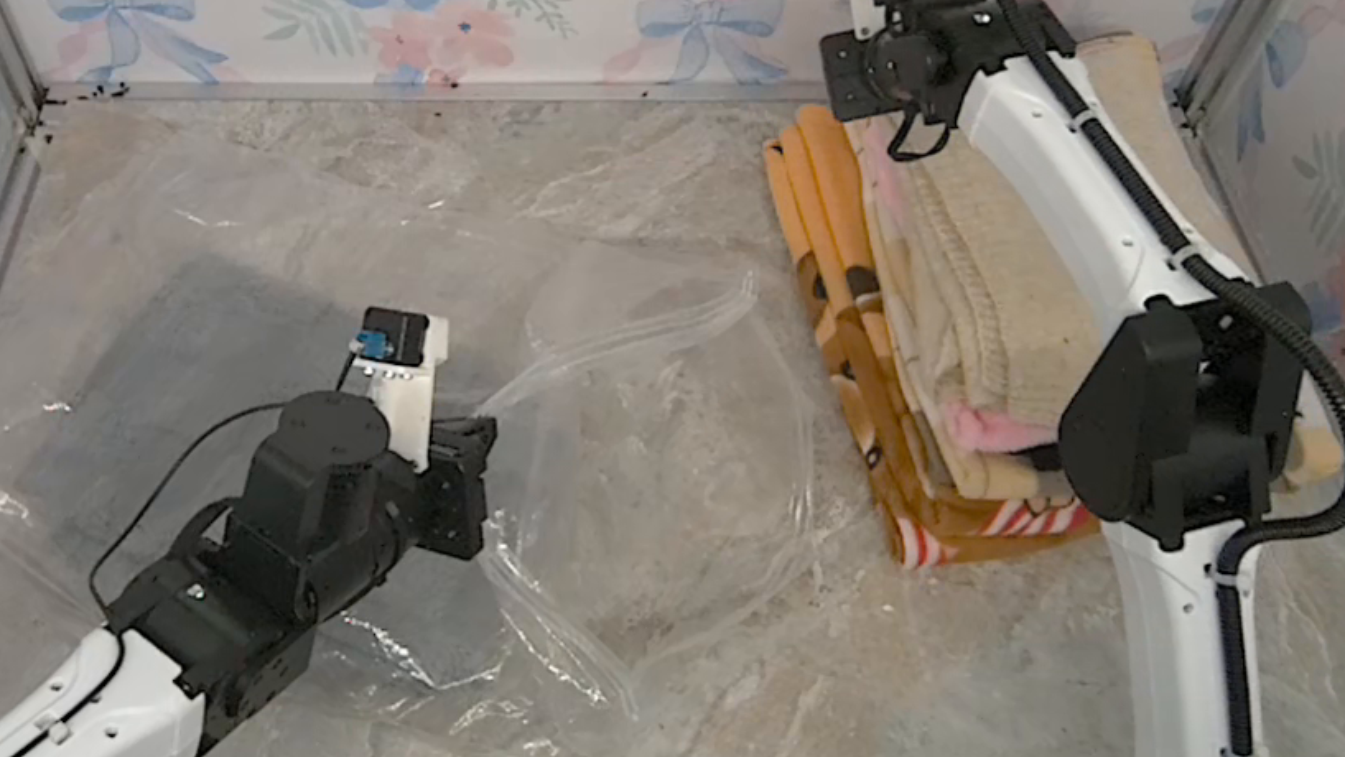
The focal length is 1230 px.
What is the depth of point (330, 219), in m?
1.136
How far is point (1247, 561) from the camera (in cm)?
62.5
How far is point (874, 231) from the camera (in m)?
1.041
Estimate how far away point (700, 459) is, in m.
0.985
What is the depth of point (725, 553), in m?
0.922
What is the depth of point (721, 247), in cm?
112.2
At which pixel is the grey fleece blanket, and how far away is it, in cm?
(168, 356), 98.9 cm
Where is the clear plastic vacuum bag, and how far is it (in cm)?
(657, 440), 99.5 cm
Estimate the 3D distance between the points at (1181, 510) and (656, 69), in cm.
73.9
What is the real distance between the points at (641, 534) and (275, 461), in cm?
42.4
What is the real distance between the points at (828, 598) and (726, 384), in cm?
18.9
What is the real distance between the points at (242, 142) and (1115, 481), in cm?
84.5
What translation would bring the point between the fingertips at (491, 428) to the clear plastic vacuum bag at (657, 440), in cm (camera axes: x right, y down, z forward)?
12.7, 4.0, 18.2
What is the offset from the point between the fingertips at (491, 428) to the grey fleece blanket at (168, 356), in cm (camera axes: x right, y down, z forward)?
-26.7, -2.8, 17.7
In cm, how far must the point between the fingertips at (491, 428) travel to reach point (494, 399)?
2.8
